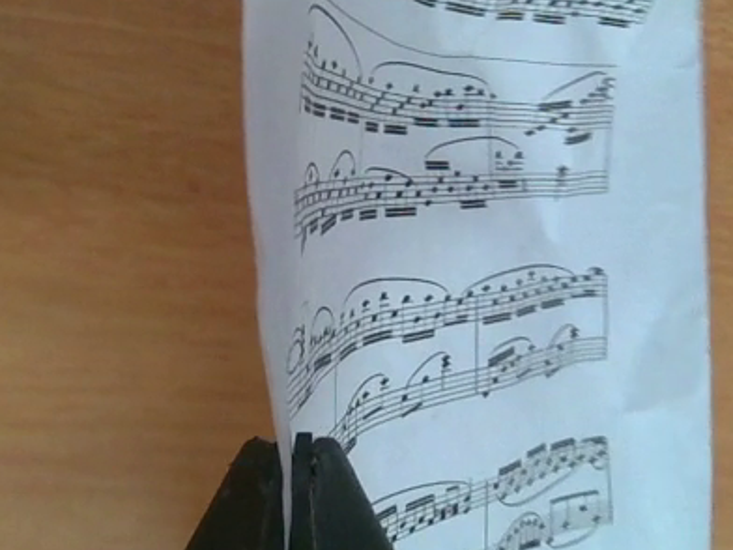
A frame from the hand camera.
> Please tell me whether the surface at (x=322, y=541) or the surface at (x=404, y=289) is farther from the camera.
The surface at (x=404, y=289)
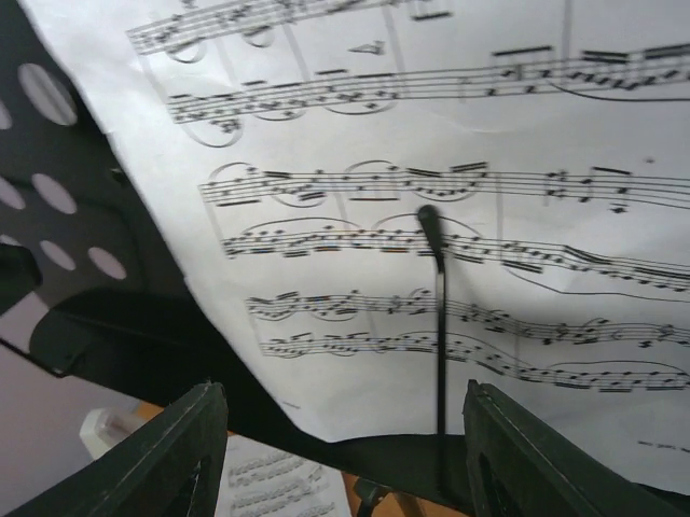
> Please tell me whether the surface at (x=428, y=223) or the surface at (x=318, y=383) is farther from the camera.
The surface at (x=318, y=383)
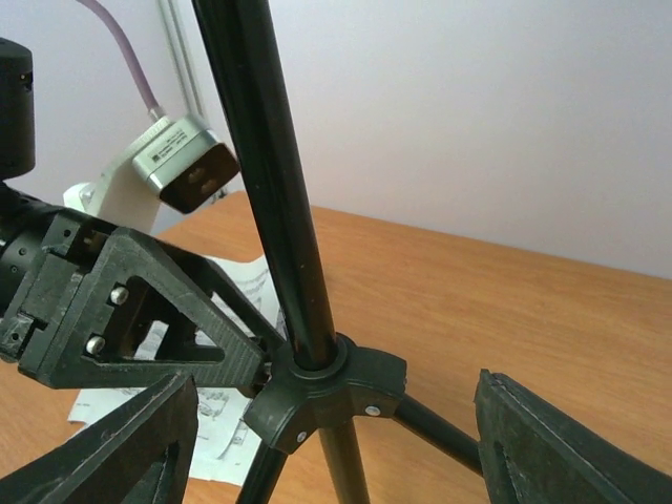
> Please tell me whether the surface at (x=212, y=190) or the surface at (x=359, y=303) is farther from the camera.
The surface at (x=359, y=303)
